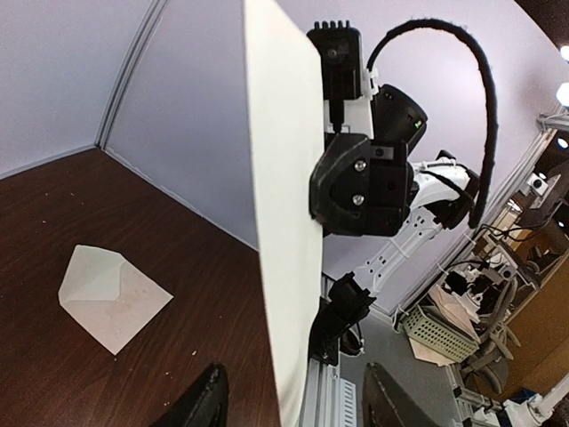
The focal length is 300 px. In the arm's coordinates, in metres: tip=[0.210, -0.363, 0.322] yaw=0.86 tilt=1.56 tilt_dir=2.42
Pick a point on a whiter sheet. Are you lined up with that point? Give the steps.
Whiter sheet: at (105, 294)
Spot straight below the gripper: below the picture
Gap right in the picture: about -0.164 m
Gap up in the picture: about 0.248 m
Picture right, in the arm's axes = (cos(yaw), sin(yaw)) = (cos(0.86), sin(0.86)) = (0.652, 0.758)
Picture up, in the arm's axes = (-sin(yaw), cos(yaw)) = (-0.758, 0.652)
Move = gap right * picture right + gap up * picture up = -0.164 * (0.652, 0.758) + 0.248 * (-0.758, 0.652) = (-0.295, 0.037) m
Target = tip + move = (0.210, -0.363) + (-0.295, 0.037) = (-0.085, -0.326) m
Length of the move = sqrt((-0.295)^2 + 0.037^2) = 0.297 m
Lined up (within 0.02 m)? 0.297 >= 0.02, so no
